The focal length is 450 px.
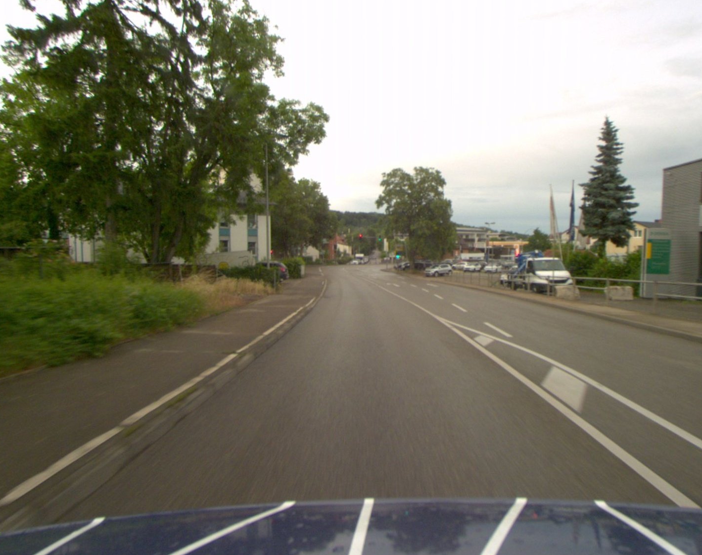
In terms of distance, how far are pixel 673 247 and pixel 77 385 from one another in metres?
26.3

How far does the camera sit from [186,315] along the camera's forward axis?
1127cm

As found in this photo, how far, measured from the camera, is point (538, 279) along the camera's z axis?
24.4m

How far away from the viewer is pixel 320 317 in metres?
15.1

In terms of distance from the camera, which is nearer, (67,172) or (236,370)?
(236,370)

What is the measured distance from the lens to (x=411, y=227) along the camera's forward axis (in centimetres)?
6419

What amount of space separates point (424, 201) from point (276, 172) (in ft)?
138

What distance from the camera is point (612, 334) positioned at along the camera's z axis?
32.2 ft

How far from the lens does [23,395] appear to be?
5.62 m

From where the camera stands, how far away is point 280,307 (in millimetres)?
17786

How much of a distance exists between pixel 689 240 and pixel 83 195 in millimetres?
28340

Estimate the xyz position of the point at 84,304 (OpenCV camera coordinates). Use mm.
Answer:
(-4673, 478, 8200)

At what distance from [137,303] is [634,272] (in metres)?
28.9

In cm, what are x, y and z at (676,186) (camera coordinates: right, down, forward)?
(1711, -477, 2280)

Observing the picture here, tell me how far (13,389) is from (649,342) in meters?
10.8

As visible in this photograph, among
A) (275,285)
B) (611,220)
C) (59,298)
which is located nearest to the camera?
(59,298)

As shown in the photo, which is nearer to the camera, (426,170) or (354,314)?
(354,314)

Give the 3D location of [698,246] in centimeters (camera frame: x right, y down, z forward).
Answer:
(1706, -150, 2126)

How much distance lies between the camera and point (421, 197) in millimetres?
64767

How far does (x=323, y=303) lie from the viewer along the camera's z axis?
2058 cm

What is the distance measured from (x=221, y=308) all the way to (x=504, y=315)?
29.3 feet

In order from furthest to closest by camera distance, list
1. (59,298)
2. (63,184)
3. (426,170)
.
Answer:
(426,170) → (63,184) → (59,298)

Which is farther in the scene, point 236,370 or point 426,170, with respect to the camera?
point 426,170
